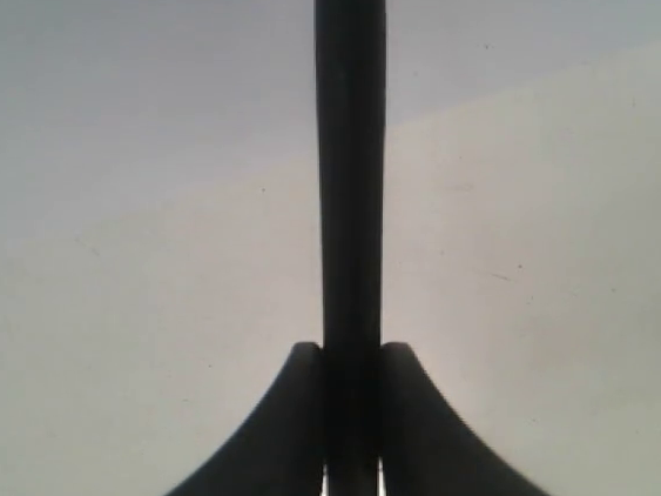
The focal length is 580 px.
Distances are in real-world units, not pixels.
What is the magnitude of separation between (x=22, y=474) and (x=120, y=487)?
0.131 feet

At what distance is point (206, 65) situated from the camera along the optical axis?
0.489ft

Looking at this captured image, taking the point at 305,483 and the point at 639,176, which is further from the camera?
the point at 639,176

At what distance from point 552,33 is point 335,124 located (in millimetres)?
87

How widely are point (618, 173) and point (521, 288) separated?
0.053 metres

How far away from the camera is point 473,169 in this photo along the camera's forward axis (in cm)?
17.7

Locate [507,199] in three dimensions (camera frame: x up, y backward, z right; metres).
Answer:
(0.016, -0.186, 0.057)

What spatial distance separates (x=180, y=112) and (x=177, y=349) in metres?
0.095

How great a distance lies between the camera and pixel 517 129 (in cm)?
16.9

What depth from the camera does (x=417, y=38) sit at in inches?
5.86

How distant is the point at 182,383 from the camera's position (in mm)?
226

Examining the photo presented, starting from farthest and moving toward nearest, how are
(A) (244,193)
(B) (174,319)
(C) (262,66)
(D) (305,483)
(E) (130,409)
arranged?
(E) (130,409) → (B) (174,319) → (A) (244,193) → (C) (262,66) → (D) (305,483)

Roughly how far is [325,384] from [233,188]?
0.276 ft

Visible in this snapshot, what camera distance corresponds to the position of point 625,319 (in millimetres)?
229

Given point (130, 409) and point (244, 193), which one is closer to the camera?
point (244, 193)

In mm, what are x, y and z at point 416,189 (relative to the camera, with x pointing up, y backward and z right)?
(18, -180, 27)

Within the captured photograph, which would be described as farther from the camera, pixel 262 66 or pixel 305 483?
pixel 262 66

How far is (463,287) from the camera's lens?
8.23 inches

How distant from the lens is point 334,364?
10.5 cm

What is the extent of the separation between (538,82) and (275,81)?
0.240 ft

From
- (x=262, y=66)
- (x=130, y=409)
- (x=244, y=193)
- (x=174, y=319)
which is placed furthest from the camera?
(x=130, y=409)

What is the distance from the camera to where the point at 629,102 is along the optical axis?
16.7 cm

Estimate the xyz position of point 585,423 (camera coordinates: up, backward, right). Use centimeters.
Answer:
(-8.2, -27.1, 11.9)
